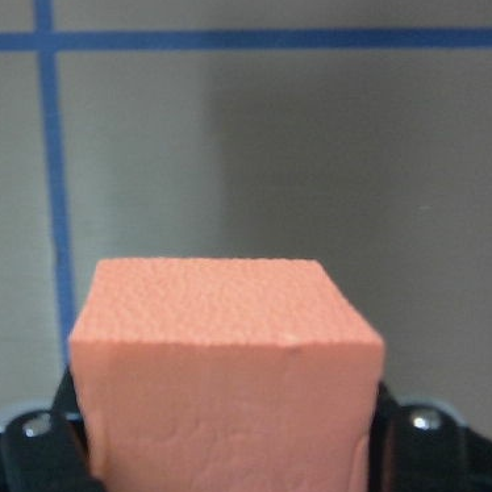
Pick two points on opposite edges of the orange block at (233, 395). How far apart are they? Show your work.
Actual size ≈ 5.6 cm
Opposite edges: (78, 395), (375, 395)
Apparent size = 375 − 78 = 297 px
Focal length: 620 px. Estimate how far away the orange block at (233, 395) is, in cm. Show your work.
Depth = focal length × actual size / apparent size = 620 × 5.6 / 297 = 11.7 cm
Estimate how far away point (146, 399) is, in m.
0.117
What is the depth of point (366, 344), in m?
0.115
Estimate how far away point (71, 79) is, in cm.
30.9
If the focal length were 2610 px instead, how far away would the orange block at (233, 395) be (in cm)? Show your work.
Depth = focal length × actual size / apparent size = 2610 × 5.6 / 297 = 49.2 cm
